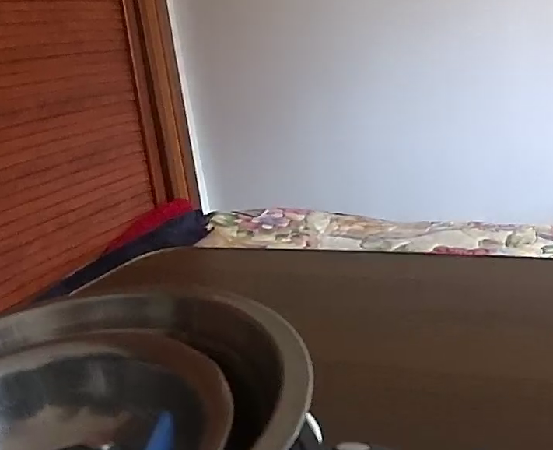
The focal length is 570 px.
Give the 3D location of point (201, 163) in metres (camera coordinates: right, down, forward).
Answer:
(-0.328, -0.274, 2.519)

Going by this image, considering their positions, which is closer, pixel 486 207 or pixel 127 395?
pixel 127 395

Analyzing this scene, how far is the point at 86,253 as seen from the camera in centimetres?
119.5

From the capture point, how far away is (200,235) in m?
1.36

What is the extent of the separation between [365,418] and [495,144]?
1923mm

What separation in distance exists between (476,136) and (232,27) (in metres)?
1.06

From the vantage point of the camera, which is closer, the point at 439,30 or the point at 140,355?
the point at 140,355

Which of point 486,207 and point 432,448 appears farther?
point 486,207

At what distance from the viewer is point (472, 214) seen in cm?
208.8

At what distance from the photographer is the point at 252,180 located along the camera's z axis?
244.2 centimetres

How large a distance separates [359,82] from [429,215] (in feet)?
1.86

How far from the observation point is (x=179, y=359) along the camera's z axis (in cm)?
16.5

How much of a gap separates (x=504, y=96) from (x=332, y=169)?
2.410 feet

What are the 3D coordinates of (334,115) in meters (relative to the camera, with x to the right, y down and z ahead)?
(0.226, -0.425, 2.213)

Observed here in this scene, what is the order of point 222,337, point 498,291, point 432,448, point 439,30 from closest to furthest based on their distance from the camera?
point 222,337 → point 432,448 → point 498,291 → point 439,30

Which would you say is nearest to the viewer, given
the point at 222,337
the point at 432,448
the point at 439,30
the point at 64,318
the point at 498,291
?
the point at 222,337

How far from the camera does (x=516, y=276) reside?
0.40 m

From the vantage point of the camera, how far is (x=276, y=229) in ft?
4.72

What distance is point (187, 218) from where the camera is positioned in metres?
1.40

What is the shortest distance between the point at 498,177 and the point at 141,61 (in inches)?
52.48

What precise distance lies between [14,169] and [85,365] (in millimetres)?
957

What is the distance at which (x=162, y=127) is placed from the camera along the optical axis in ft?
4.61

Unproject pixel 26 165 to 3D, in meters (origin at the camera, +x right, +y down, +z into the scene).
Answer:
(-0.480, -0.124, 1.045)
